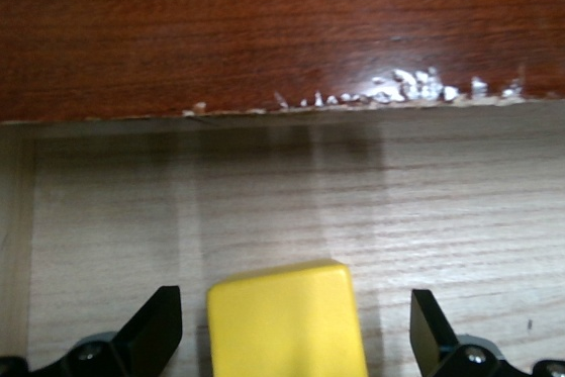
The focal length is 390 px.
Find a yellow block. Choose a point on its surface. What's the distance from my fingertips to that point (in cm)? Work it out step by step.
Where the fingertips would meet: at (300, 298), depth ≈ 16.4 cm
Yellow block: at (284, 323), depth ≈ 13.2 cm
Forward = object depth - fingertip depth = 13.2 - 16.4 = -3.2 cm
Right of the fingertips ≈ -0.3 cm
Down from the fingertips ≈ -0.3 cm
Distance = √(forward² + right² + down²) = √((-3.2)² + (-0.3)² + (-0.3)²) = 3.2 cm
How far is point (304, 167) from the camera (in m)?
0.192
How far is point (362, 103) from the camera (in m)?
0.110
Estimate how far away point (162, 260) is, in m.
0.176
